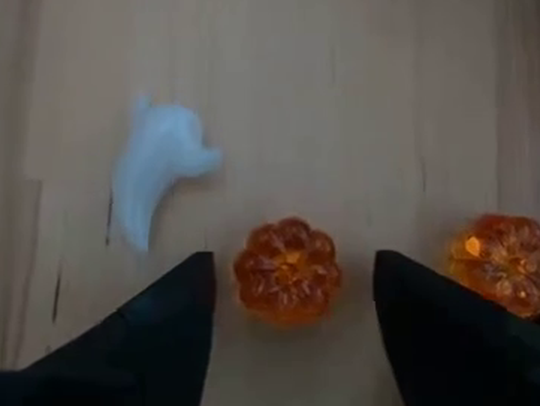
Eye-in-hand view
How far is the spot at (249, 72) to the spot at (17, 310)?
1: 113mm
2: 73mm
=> 2
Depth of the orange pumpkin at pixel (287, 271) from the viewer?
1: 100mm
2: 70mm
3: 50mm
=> 1
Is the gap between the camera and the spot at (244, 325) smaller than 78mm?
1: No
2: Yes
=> 1
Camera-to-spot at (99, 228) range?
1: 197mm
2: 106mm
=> 2
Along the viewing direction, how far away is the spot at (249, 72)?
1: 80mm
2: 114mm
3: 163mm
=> 2
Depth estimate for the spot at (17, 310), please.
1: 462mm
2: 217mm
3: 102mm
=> 3
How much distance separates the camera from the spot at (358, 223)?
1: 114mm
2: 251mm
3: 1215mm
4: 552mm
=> 1
